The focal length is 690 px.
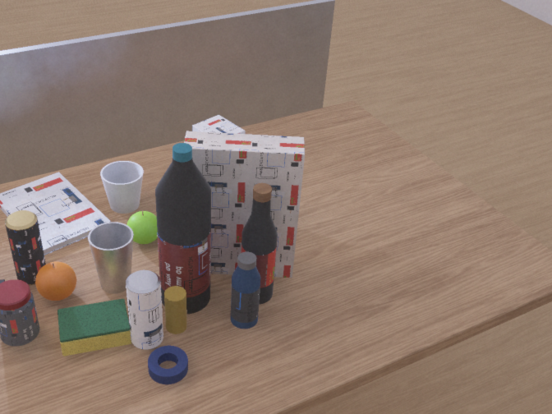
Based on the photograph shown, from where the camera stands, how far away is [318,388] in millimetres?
1080

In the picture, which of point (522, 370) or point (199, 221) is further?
point (522, 370)

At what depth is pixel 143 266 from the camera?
1.277m

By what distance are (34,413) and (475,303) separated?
0.770m

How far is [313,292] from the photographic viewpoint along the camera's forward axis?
1.252m

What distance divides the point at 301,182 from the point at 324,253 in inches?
9.37

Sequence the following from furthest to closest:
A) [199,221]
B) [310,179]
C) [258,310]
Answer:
[310,179]
[258,310]
[199,221]

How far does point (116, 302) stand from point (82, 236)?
23.7 centimetres

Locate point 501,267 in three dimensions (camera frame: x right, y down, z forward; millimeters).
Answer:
(434, 116, 1341)

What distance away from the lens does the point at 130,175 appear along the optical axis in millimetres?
1420

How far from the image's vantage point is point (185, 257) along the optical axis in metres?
1.109

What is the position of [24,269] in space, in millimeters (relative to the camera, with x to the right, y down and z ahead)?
(-440, 108, 1190)

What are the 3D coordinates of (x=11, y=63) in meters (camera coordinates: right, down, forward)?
(-0.574, -0.311, 1.475)

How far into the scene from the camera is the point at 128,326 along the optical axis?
3.623 ft

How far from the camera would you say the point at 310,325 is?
1185mm

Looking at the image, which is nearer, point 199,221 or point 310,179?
point 199,221

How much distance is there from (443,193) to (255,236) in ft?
1.871

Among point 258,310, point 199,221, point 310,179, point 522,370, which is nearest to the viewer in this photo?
point 199,221

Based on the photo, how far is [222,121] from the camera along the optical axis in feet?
4.247

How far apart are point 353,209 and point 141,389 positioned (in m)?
0.617

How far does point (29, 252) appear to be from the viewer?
1.172 metres

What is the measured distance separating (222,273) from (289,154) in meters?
0.289
